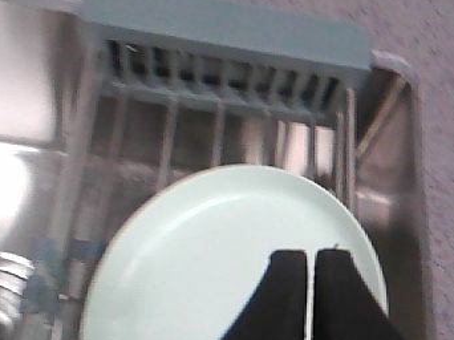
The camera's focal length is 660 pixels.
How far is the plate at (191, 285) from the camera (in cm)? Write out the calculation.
Actual size ~ 17.3 cm
Edges: (80, 337), (350, 213)
Size in pixels = sqrt((350 - 80)**2 + (337 - 213)**2) = 297 px
Distance from the camera = focal length * actual size / size in pixels = 660 * 17.3 / 297 = 38.4 cm
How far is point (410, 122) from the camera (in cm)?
45.5
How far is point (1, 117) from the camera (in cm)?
55.3
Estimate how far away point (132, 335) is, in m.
0.406
